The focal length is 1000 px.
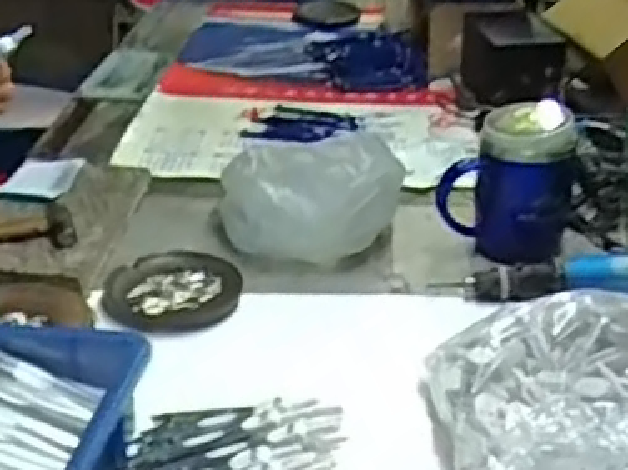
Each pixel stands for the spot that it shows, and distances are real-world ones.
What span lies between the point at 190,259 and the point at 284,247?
0.293 ft

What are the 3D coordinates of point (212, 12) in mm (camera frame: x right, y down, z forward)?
(-207, -452, 2053)

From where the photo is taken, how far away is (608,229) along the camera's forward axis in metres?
1.091

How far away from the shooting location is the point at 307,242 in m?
0.951

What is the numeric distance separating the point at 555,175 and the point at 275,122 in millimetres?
517

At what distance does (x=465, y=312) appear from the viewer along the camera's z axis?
0.905m

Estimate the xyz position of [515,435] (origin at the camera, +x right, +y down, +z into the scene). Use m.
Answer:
(0.115, 0.115, 0.569)

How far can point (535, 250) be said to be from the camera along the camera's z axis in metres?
1.011

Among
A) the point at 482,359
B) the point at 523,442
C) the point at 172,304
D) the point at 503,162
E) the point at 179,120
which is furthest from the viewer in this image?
the point at 179,120

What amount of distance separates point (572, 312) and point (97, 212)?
0.542m

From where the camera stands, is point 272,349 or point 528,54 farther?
point 528,54

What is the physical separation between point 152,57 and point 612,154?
2.595 feet

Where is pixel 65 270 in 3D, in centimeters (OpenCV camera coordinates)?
(-22.7, 3.3, 91.1)

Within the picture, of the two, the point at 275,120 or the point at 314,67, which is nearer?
the point at 275,120

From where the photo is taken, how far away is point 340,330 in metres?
0.980

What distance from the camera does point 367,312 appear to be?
0.960 meters

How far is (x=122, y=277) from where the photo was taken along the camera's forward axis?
91.2cm

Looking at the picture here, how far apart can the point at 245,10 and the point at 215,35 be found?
8.68 inches

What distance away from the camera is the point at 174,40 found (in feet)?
6.198

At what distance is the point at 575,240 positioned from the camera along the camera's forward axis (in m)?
1.070

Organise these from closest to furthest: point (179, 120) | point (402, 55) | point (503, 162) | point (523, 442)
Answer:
point (523, 442)
point (503, 162)
point (179, 120)
point (402, 55)

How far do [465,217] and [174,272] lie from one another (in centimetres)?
31.4

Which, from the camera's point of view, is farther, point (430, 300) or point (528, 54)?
point (528, 54)
